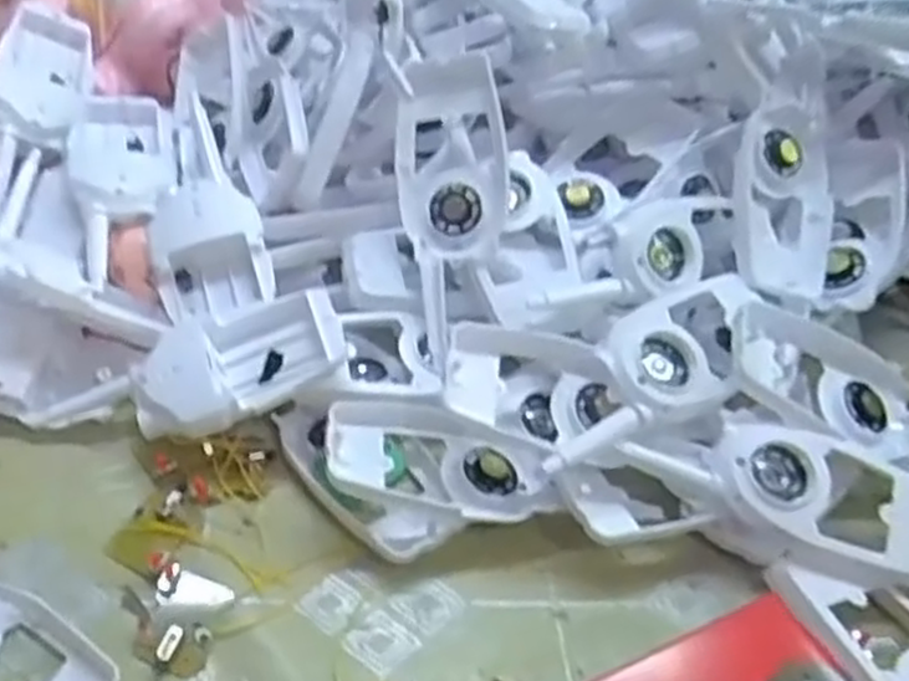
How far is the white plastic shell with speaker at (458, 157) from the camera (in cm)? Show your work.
Endpoints: (447, 59), (456, 260)
Physical size ≈ 11.2 cm
Size in the image = √((456 − 447)² + (260 − 59)²) = 201 px
Focal length ≈ 900 px
Depth = focal length × physical size ÷ size in the image = 900 × 11.2 ÷ 201 = 50.1 cm
